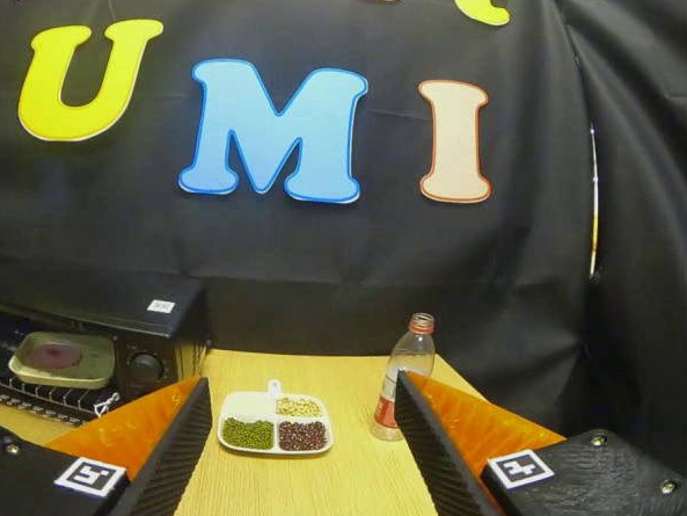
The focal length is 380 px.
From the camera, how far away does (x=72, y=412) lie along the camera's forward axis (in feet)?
1.077

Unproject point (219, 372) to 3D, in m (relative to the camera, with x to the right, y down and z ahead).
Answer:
(-0.212, 0.235, 0.602)

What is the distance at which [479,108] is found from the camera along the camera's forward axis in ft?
2.347

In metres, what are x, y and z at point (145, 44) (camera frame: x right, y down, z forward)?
(-0.378, -0.472, 0.535)

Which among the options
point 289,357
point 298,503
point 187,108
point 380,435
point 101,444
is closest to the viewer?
point 101,444

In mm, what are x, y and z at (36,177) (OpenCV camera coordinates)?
(-605, -168, 533)

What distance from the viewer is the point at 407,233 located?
0.716 meters

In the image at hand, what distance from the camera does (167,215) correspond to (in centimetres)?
61.1

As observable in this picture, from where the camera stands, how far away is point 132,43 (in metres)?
0.526

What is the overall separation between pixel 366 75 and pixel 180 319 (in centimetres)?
59.9

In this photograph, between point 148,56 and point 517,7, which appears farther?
point 517,7

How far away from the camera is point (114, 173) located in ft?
1.881

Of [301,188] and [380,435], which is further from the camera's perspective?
[301,188]

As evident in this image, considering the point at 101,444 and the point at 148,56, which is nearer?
the point at 101,444

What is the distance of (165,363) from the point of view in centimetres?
36.1

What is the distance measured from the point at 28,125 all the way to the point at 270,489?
836 mm

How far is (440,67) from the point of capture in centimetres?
68.4

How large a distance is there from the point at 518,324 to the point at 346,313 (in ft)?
1.386

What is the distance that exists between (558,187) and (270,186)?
0.665 meters

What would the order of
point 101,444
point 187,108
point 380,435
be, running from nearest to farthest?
1. point 101,444
2. point 380,435
3. point 187,108

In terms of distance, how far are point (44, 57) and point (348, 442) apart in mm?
997

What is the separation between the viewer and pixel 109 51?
519 mm

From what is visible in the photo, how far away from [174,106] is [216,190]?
7.98 inches
